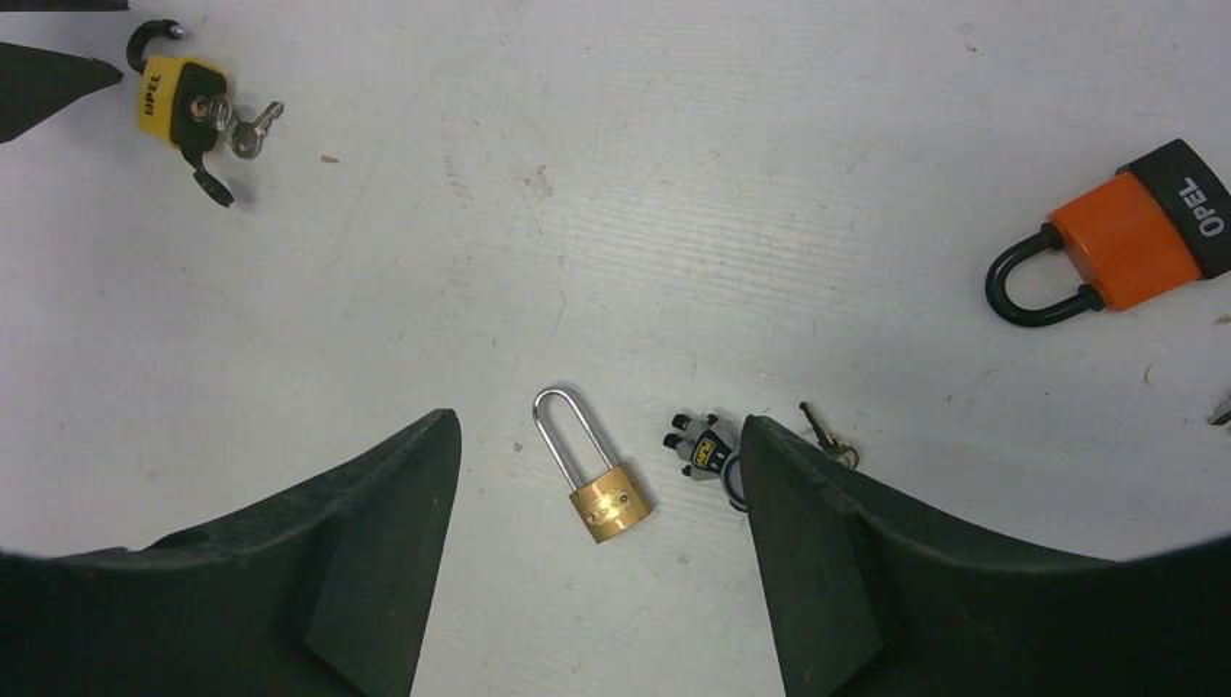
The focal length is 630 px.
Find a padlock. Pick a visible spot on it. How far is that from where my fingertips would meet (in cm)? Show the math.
Where the fingertips would meet: pixel (598, 425), depth ≈ 14.9 cm
Padlock: pixel (1143, 235), depth ≈ 20.8 cm
Forward = object depth − fingertip depth = 20.8 − 14.9 = 5.9 cm
Right of the fingertips ≈ 18.1 cm
Down from the fingertips ≈ -5.5 cm
Total distance = √(forward² + right² + down²) = √(5.9² + 18.1² + (-5.5)²) = 19.8 cm
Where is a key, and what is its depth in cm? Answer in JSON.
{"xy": [250, 131], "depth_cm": 35.1}
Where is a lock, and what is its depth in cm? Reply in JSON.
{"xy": [186, 112], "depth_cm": 33.7}
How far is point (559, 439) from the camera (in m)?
0.302
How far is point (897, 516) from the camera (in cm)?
8.5
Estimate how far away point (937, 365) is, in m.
0.248
